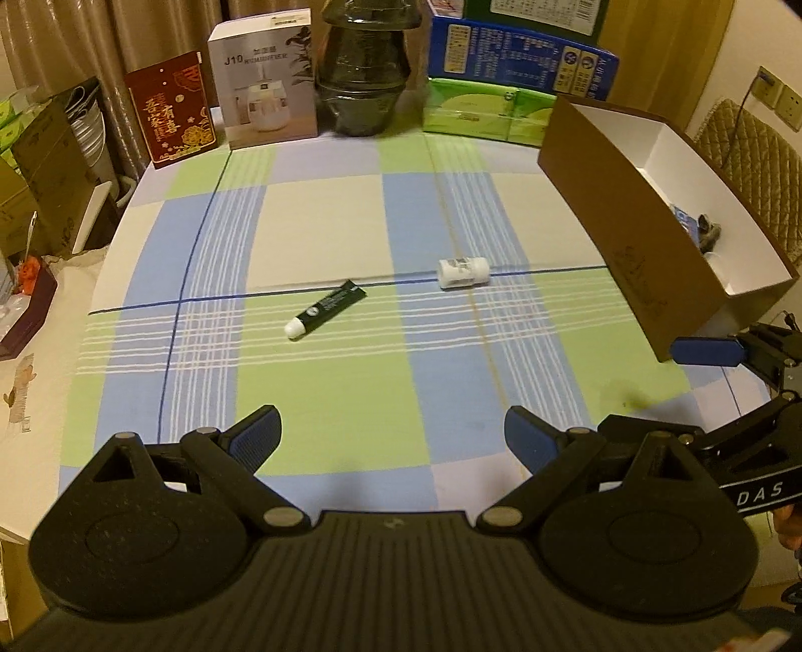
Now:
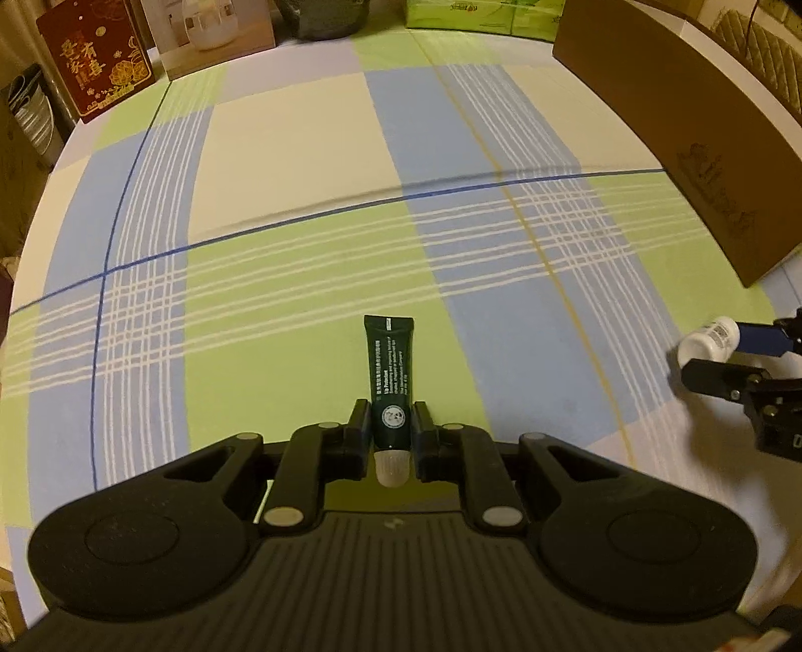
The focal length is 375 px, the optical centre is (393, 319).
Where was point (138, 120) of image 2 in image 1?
[205, 180]
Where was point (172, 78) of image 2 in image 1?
[232, 148]
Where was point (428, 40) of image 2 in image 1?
[436, 145]
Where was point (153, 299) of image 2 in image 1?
[218, 326]
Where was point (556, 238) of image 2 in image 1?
[495, 319]
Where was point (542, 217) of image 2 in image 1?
[488, 303]
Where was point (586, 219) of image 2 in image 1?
[523, 306]
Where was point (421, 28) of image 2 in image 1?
[433, 132]
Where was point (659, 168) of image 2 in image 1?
[599, 265]
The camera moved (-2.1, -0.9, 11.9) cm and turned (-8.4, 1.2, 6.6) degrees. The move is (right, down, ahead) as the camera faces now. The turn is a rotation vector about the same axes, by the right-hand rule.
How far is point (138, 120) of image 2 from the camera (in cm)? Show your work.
Same point in image 1: (205, 180)
Lens distortion: too large to triangulate
Estimated depth ≈ 28.2 cm
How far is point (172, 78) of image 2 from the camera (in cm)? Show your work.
Same point in image 1: (232, 148)
Lens distortion: too large to triangulate
Estimated depth ≈ 31.2 cm
